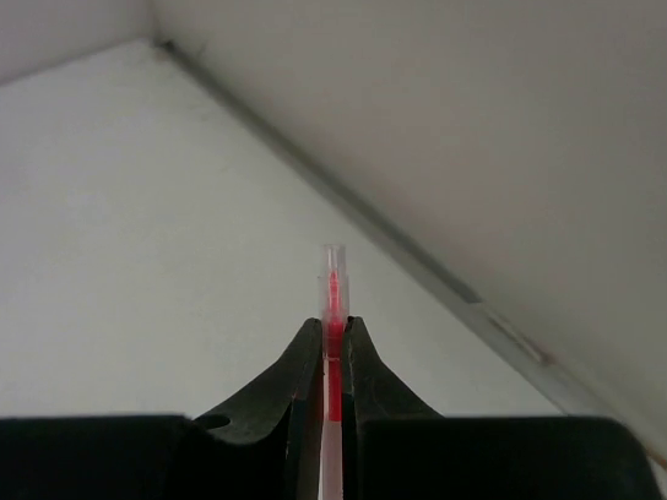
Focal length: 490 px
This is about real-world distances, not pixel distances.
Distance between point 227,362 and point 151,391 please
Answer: 6.6 centimetres
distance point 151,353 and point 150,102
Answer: 34.7 centimetres
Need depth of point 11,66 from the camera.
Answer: 63.7 centimetres
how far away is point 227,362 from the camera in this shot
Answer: 42.5 centimetres
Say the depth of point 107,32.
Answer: 68.6 centimetres
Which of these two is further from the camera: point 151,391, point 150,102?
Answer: point 150,102
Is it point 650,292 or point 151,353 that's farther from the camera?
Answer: point 151,353
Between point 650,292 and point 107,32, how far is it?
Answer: 72.3 centimetres
